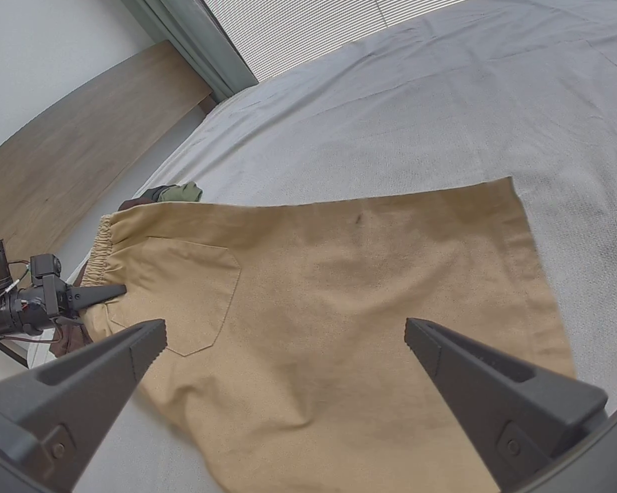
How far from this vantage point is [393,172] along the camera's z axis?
28.7 centimetres

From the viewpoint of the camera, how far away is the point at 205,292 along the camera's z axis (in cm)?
26.5

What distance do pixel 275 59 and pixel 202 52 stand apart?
1.241ft

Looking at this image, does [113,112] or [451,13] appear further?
[113,112]

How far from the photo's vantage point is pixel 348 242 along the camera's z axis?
0.225 m

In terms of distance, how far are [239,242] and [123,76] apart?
44.72 inches

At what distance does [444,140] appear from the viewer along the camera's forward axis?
0.892 feet

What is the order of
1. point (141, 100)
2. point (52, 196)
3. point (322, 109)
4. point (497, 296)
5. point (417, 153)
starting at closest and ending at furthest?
point (497, 296) → point (417, 153) → point (322, 109) → point (52, 196) → point (141, 100)

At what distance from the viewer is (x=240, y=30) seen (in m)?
0.965

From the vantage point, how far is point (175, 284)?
10.82 inches

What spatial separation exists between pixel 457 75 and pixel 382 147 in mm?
206

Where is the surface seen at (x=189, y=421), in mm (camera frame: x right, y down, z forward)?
(-89, 144, 180)

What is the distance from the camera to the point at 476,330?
0.495 ft

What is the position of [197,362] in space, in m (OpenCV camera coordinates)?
(-0.097, 0.108, 0.219)

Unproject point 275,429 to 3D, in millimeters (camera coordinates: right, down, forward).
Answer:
(-19, 126, 163)

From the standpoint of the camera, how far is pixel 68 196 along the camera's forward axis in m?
0.662

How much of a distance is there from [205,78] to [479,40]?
1264 millimetres

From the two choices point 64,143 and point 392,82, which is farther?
point 64,143

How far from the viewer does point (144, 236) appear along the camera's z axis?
0.954 ft

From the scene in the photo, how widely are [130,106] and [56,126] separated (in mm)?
329

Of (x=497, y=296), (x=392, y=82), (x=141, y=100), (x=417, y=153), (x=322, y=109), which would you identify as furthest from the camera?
(x=141, y=100)

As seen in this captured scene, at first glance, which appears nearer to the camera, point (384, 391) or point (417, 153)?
point (384, 391)

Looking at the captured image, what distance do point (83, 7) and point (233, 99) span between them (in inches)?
36.37
